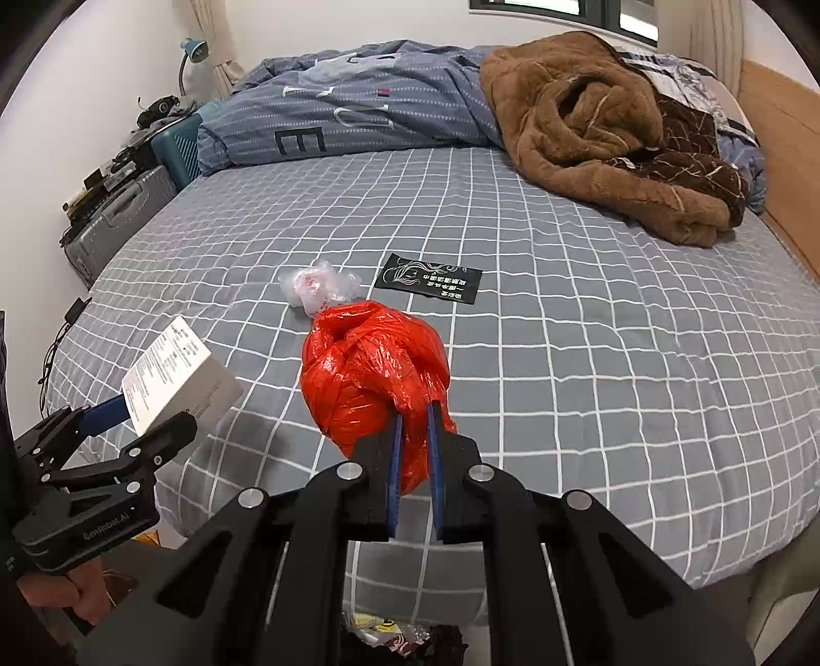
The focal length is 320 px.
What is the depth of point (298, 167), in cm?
73.4
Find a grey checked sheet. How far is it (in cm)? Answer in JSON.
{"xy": [628, 366], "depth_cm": 27.8}
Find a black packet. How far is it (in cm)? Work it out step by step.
Position in the image: (439, 281)
Opposite edges: (380, 269), (477, 287)
Span in the image = √((477 - 380)² + (287 - 269)²) = 99 px
True span ≈ 12.0 cm
Depth = focal length · true span / span in the image = 320 · 12.0 / 99 = 38.8 cm
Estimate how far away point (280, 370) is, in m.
0.308
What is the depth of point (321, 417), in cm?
11.7
